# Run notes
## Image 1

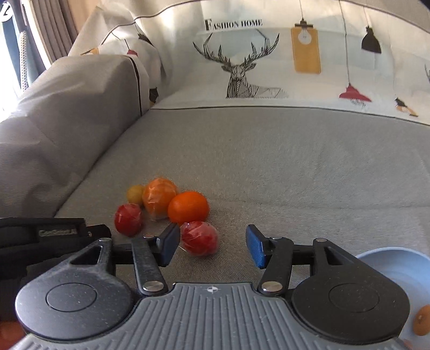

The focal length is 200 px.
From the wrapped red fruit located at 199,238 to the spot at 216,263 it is 30 mm.
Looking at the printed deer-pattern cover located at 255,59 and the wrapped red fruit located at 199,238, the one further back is the printed deer-pattern cover.
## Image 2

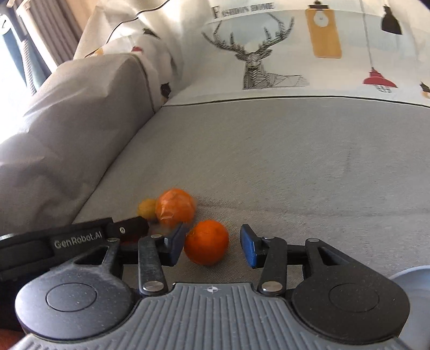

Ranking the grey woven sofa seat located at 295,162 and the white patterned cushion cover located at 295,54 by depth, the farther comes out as the white patterned cushion cover.
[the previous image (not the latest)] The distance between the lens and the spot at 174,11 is 335 mm.
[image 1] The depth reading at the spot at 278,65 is 368 mm.
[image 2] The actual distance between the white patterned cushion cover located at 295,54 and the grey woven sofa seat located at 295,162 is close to 262 mm.
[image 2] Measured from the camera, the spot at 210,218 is 194 mm away.
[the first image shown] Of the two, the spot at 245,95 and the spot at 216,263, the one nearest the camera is the spot at 216,263.
